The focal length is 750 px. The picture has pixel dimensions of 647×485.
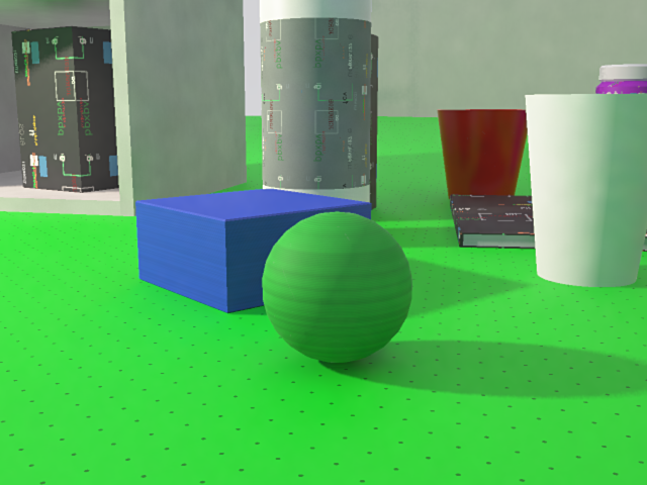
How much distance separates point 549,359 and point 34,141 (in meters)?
0.598

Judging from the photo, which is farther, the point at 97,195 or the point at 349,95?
the point at 97,195

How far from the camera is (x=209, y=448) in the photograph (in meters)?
0.215

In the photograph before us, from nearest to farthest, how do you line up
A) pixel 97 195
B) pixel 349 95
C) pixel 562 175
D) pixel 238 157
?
pixel 562 175 → pixel 349 95 → pixel 97 195 → pixel 238 157

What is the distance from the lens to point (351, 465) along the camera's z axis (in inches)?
8.06

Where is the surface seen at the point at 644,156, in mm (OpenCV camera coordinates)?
(162, -44, 384)

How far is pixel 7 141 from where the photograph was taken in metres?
0.925

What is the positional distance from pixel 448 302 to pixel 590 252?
8.6cm

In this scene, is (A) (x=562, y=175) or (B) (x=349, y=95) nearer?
(A) (x=562, y=175)

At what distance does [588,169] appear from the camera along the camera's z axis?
38.5 centimetres

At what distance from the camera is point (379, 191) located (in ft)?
2.711

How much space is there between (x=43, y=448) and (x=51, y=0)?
1.929ft

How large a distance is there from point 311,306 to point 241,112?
2.194ft

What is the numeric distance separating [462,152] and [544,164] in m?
0.325

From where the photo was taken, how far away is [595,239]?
1.292 ft

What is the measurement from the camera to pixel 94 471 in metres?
0.201

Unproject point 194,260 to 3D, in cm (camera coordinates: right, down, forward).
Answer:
(-6.3, 0.9, 36.7)

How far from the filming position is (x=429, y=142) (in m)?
1.776

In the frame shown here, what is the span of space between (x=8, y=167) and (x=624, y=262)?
772mm

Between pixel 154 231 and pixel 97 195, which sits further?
pixel 97 195

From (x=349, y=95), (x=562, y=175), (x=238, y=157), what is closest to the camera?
(x=562, y=175)

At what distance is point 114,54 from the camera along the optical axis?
2.060ft

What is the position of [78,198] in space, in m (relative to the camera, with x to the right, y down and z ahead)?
(-0.220, -0.040, 0.670)
